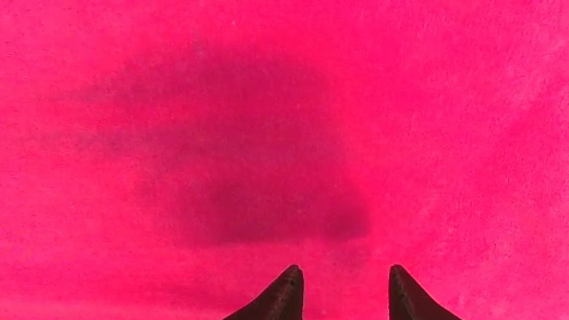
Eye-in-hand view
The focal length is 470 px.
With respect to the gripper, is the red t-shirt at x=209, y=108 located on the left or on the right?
Left.
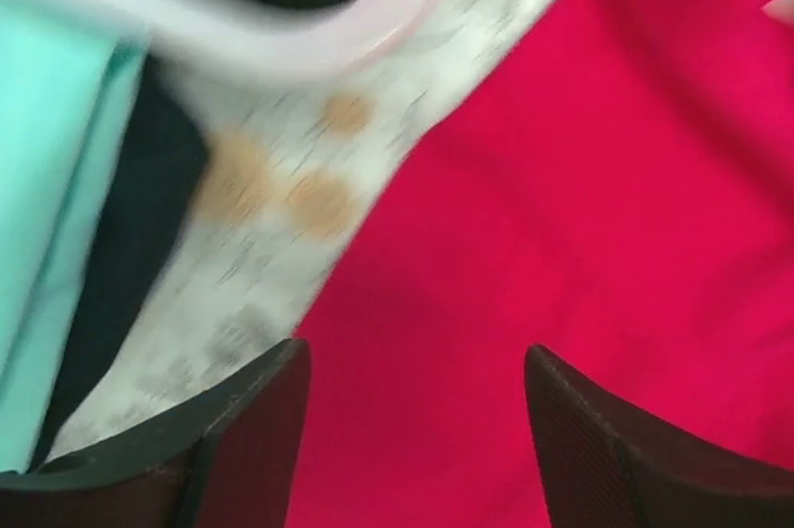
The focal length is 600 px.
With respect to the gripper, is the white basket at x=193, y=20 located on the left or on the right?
Left.
